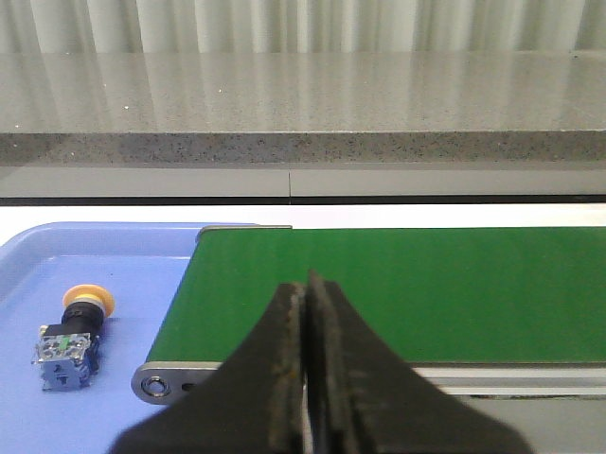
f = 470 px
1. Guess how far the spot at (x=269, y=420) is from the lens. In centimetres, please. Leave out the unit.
5.7
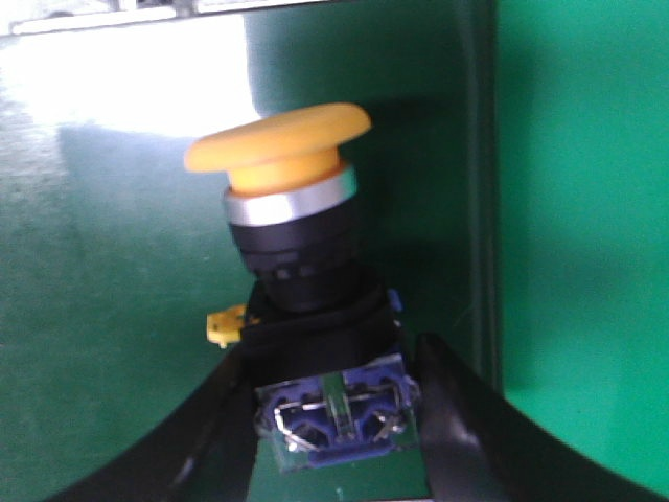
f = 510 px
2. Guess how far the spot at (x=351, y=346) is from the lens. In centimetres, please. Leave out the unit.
9.9
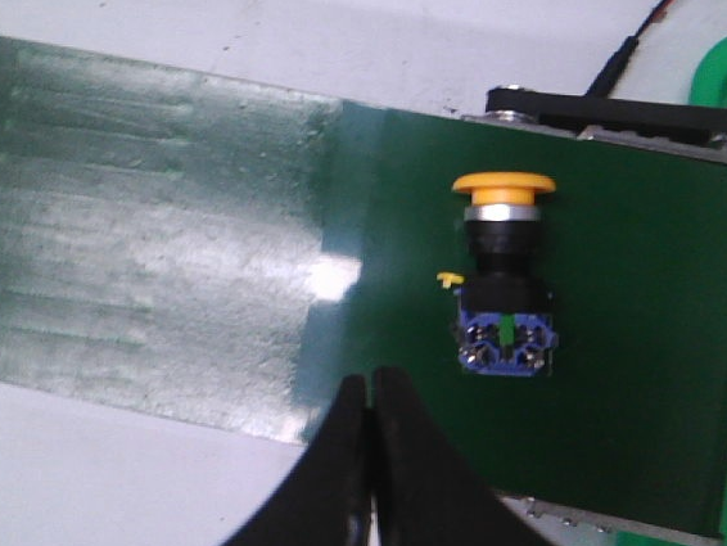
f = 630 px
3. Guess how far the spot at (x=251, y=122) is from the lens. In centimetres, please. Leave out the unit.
25.3
